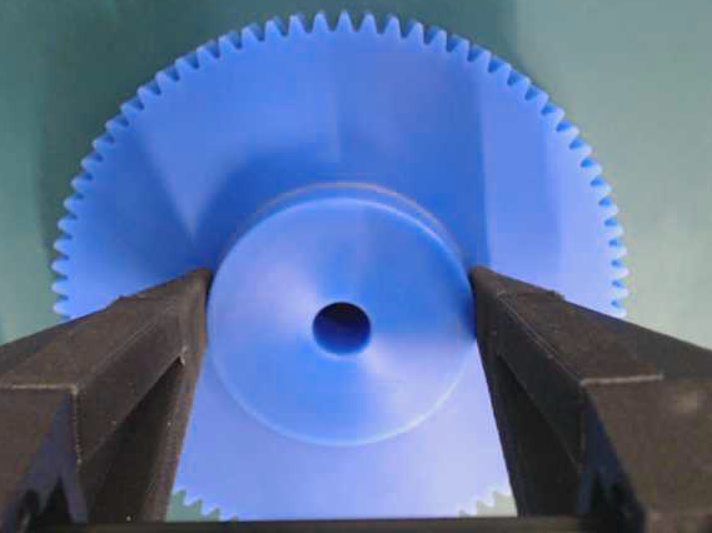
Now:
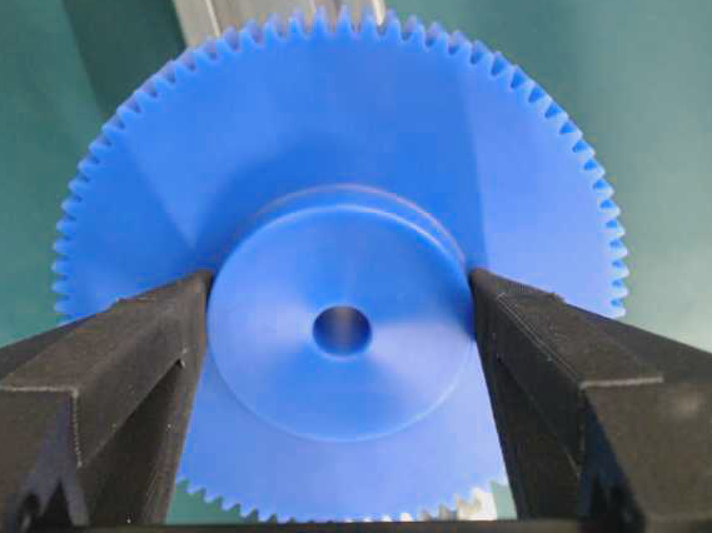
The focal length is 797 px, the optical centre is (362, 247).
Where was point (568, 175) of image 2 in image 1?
moved
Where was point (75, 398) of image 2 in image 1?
on the gripper
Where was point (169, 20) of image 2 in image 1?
out of view
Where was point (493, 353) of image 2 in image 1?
on the gripper
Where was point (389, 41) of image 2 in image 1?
moved
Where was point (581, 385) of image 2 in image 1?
on the gripper
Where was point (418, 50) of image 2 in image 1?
moved
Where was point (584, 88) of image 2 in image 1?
out of view
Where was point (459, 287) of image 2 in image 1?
moved
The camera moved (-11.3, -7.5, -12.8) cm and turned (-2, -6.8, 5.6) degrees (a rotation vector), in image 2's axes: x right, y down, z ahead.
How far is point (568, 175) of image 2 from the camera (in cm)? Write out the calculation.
In image 1: it moved, so can't triangulate
Depth ≈ 16.0 cm
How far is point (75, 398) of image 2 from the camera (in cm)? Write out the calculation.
In image 1: it moves with the camera, so can't triangulate
Depth ≈ 10.0 cm
